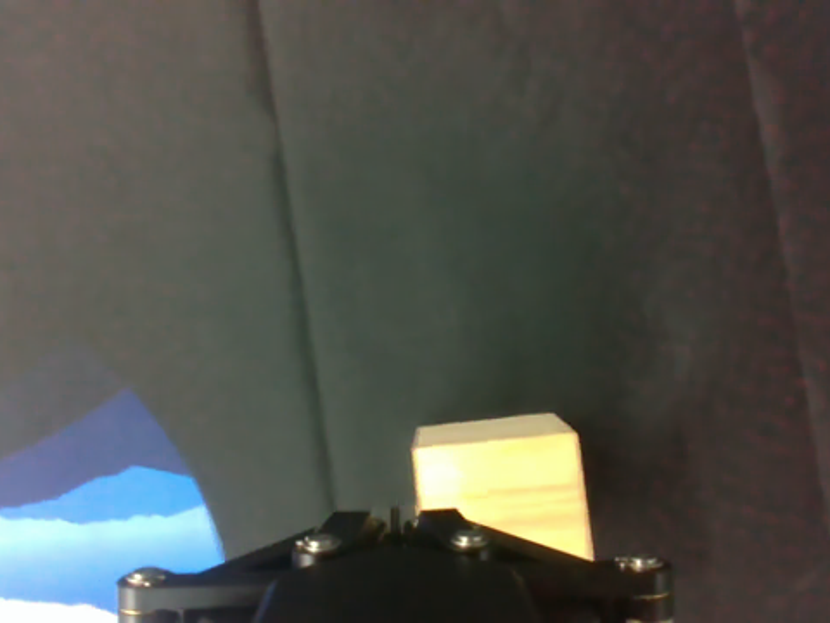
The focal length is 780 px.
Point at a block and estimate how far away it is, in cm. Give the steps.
Location: (495, 466)
Edges: (417, 502), (583, 483)
Apparent span = √((583 − 417)² + (502 − 483)²) = 167 px
Actual span ≈ 6.1 cm
Depth = focal length × actual span / apparent span = 780 × 6.1 / 167 = 28.5 cm
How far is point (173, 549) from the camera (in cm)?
35.1
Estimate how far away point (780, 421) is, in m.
0.34
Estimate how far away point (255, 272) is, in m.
0.35
